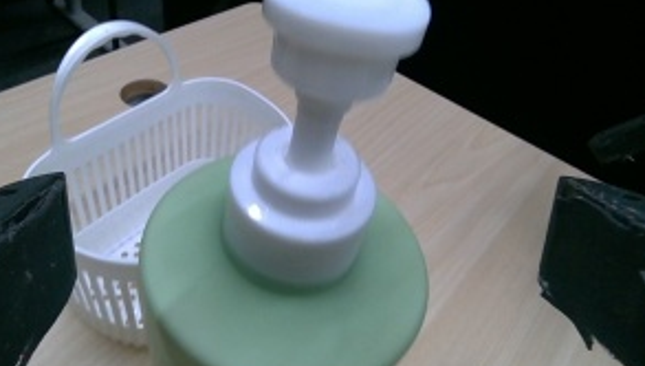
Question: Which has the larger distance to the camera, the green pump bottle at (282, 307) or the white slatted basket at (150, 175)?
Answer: The white slatted basket is the farther one.

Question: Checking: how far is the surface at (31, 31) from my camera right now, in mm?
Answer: Roughly 1532 mm from the viewpoint.

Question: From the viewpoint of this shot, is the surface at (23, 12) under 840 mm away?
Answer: no

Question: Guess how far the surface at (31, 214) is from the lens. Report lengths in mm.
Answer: Depth: 71 mm.

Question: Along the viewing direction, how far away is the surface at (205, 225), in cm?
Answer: Approximately 12.6 cm.

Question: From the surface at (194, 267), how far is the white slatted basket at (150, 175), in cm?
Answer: It's about 23.4 cm.

